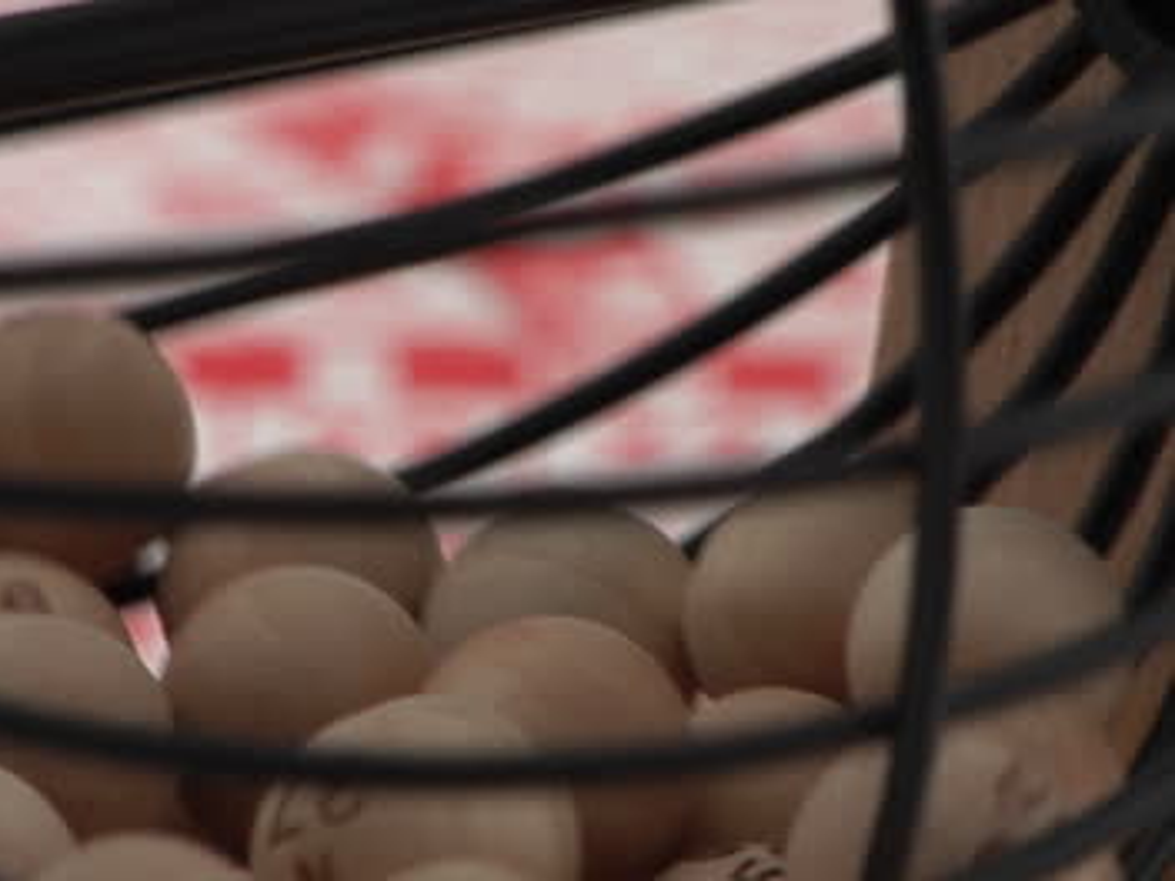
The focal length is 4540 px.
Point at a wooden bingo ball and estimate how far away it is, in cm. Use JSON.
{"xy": [285, 672], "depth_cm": 35.9}
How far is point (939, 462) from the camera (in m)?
0.28
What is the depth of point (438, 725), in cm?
33.2
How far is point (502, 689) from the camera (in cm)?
34.9
